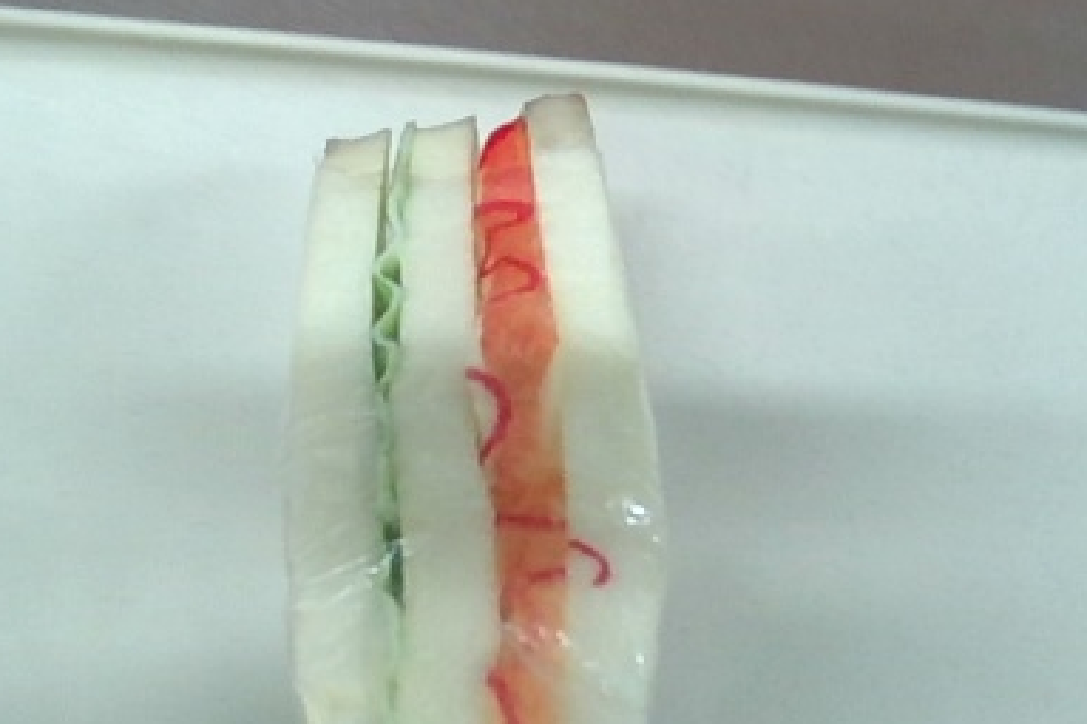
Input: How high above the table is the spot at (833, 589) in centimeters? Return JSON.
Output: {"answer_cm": 0.0}
